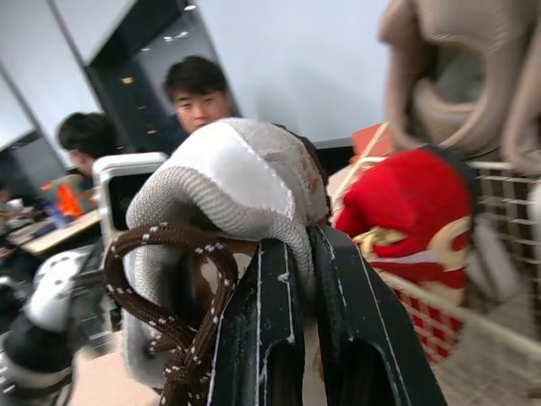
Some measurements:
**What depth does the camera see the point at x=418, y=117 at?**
about 20.7 cm

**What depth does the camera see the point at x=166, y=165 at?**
about 8.7 cm

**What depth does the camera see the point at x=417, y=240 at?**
about 16.7 cm

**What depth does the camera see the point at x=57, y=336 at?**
about 27.6 cm

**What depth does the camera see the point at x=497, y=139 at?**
about 16.8 cm

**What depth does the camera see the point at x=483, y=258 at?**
about 17.8 cm

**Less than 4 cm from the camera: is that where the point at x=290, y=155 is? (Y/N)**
N

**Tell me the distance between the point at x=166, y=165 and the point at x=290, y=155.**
about 3.4 cm

